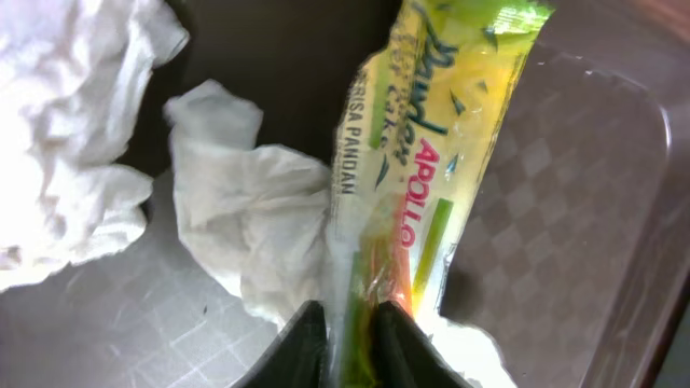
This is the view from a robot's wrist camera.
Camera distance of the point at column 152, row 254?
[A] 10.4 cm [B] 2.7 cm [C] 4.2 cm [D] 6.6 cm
A
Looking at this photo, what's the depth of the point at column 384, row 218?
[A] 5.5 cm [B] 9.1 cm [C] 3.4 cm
B
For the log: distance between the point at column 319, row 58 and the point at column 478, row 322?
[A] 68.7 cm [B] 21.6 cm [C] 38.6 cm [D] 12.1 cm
D
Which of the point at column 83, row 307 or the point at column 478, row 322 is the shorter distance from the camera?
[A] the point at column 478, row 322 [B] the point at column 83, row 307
B
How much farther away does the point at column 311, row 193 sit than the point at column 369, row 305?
2.3 cm
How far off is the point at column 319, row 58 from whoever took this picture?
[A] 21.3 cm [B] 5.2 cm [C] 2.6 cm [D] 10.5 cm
D
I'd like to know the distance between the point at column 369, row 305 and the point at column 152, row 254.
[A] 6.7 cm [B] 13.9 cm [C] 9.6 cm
A
